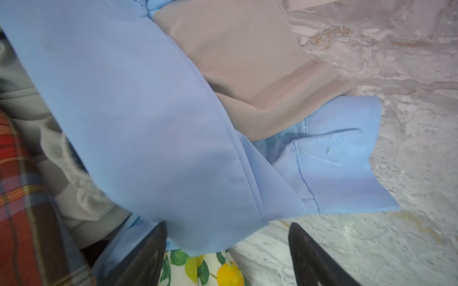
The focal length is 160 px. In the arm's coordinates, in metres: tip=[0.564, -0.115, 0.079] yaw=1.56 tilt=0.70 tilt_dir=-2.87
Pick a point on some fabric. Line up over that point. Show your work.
Fabric: pixel (271, 84)
Spot straight below the gripper: (229, 227)
Gap right in the picture ≈ 0.034 m
Gap up in the picture ≈ 0.104 m
Picture right, in the arm's axes = (cos(yaw), sin(yaw)) = (cos(1.56), sin(1.56)) = (0.011, 1.000)
Picture up, in the arm's axes = (-sin(yaw), cos(yaw)) = (-1.000, 0.011)
Move = gap right × picture right + gap up × picture up = 0.034 × (0.011, 1.000) + 0.104 × (-1.000, 0.011) = (-0.104, 0.035) m
Target = tip + move = (0.564, -0.115) + (-0.104, 0.035) = (0.460, -0.080) m
Length of the move = √((-0.104)² + 0.035²) = 0.110 m
Lined up before moving (within 0.02 m)? 0.110 ≥ 0.02, so no
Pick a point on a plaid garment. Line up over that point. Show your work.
Plaid garment: pixel (40, 255)
Spot straight below the gripper: (229, 227)
Gap right in the picture ≈ -0.100 m
Gap up in the picture ≈ -0.008 m
Picture right, in the arm's axes = (cos(yaw), sin(yaw)) = (cos(1.56), sin(1.56)) = (0.011, 1.000)
Picture up, in the arm's axes = (-sin(yaw), cos(yaw)) = (-1.000, 0.011)
Move = gap right × picture right + gap up × picture up = -0.100 × (0.011, 1.000) + (-0.008) × (-1.000, 0.011) = (0.007, -0.100) m
Target = tip + move = (0.564, -0.115) + (0.007, -0.100) = (0.571, -0.215) m
Length of the move = √(0.007² + (-0.100)²) = 0.100 m
Lined up before moving (within 0.02 m)? 0.100 ≥ 0.02, so no
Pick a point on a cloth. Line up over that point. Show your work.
Cloth: pixel (91, 216)
Spot straight below the gripper: (229, 227)
Gap right in the picture ≈ -0.084 m
Gap up in the picture ≈ 0.009 m
Picture right, in the arm's axes = (cos(yaw), sin(yaw)) = (cos(1.56), sin(1.56)) = (0.011, 1.000)
Picture up, in the arm's axes = (-sin(yaw), cos(yaw)) = (-1.000, 0.011)
Move = gap right × picture right + gap up × picture up = -0.084 × (0.011, 1.000) + 0.009 × (-1.000, 0.011) = (-0.010, -0.084) m
Target = tip + move = (0.564, -0.115) + (-0.010, -0.084) = (0.554, -0.199) m
Length of the move = √((-0.010)² + (-0.084)²) = 0.085 m
Lined up before moving (within 0.02 m)? 0.085 ≥ 0.02, so no
